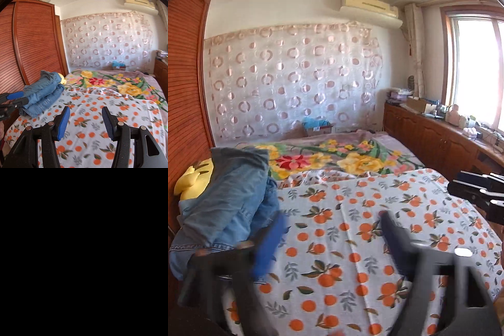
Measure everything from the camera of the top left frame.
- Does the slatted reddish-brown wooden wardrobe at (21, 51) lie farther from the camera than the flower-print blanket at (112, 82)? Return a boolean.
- False
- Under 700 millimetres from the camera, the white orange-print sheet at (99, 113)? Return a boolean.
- True
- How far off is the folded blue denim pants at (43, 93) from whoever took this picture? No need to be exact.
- About 340 millimetres.
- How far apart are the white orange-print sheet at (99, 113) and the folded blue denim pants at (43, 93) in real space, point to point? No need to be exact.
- Close to 263 millimetres.
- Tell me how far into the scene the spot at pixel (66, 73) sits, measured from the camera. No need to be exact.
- Its depth is about 1419 millimetres.
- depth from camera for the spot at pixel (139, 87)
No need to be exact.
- Depth: 816 millimetres.
